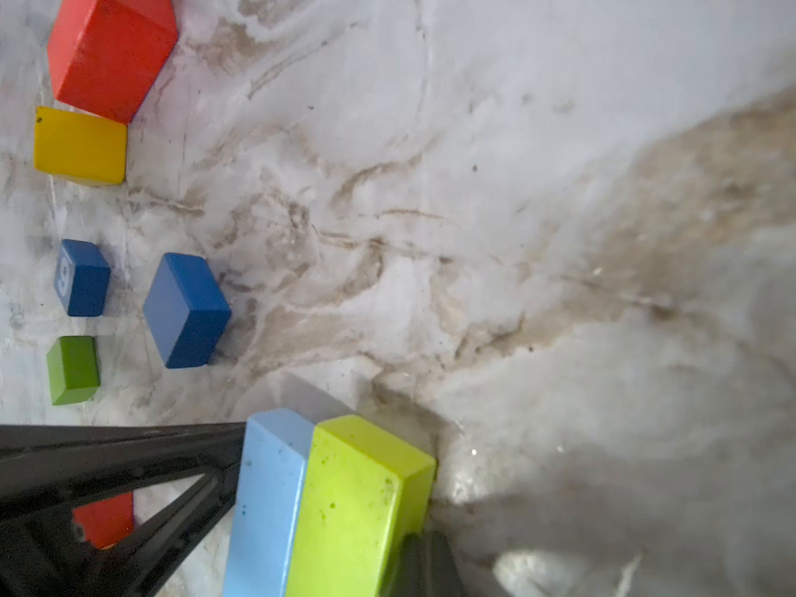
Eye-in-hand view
How wide should I open the fingers to get around the green cube seen at (72,357)?
Answer:
27mm
Which is closer: the green cube seen at (72,357), the lime green brick seen at (369,474)?
Answer:
The lime green brick
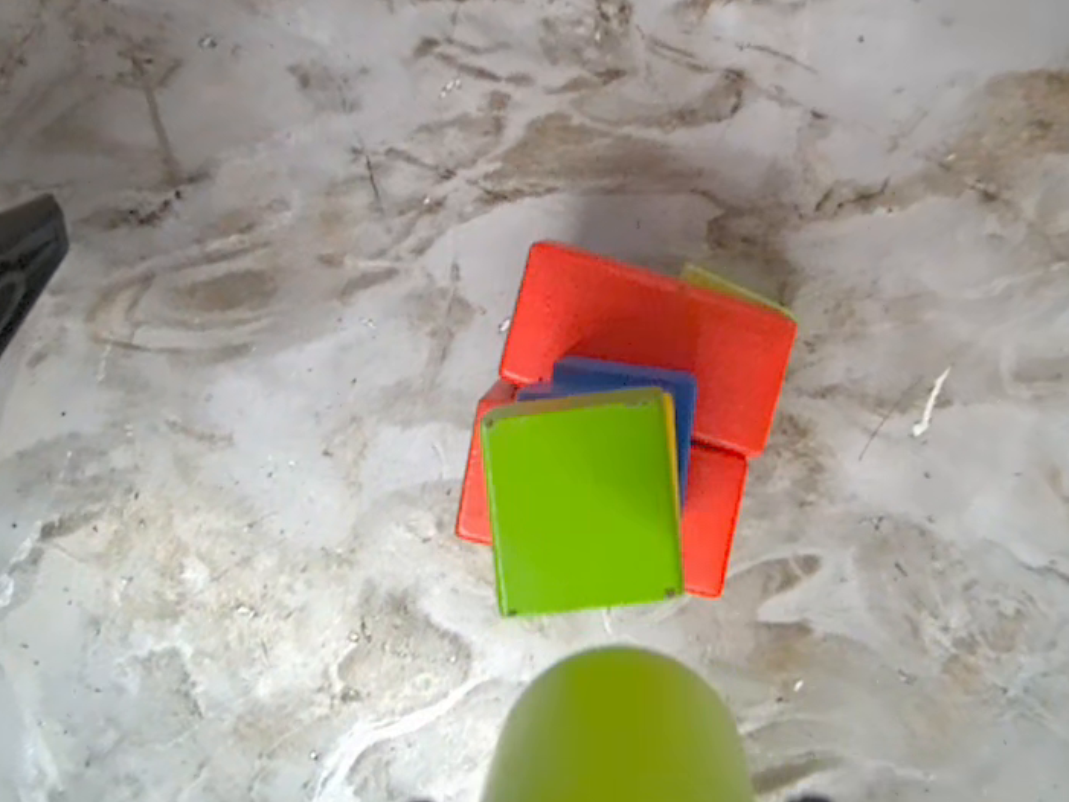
How wide should I open the fingers to get around the green slab seen at (583,464)?
Answer:
32mm
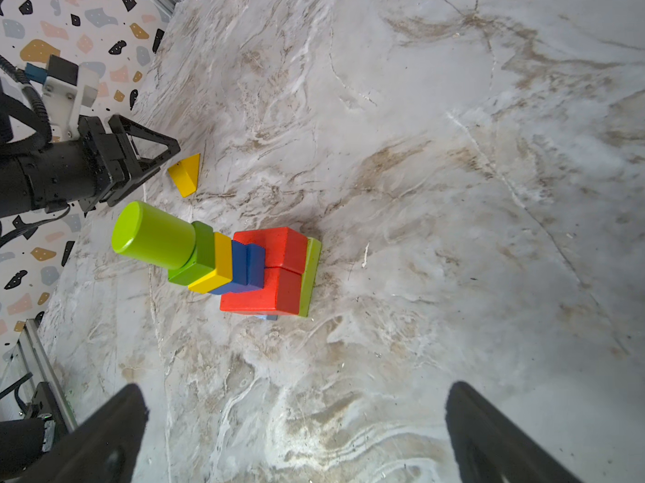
How wide should I open the fingers to get around the green cylinder seen at (154,237)?
Answer:
28mm
